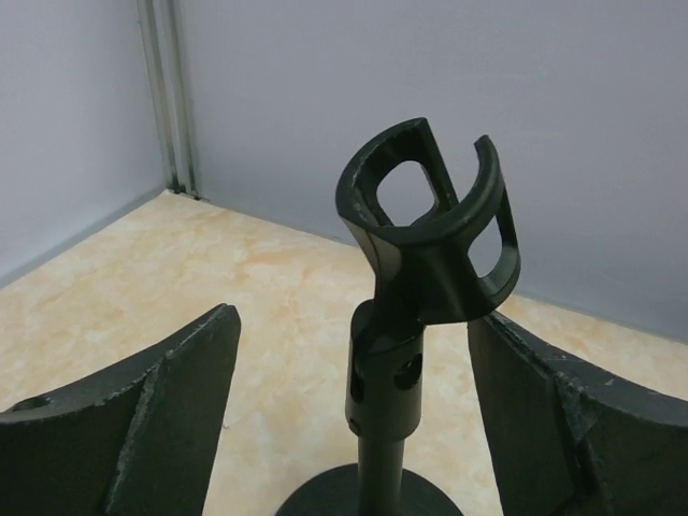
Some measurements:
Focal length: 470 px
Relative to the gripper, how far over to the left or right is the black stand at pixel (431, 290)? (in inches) Roughly 0.7in right.
